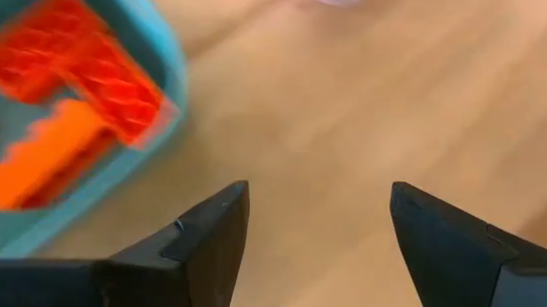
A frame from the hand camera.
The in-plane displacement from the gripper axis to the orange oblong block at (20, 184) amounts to 15.2 cm to the left and 2.2 cm down.
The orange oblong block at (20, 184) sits 16.6 cm from the camera.
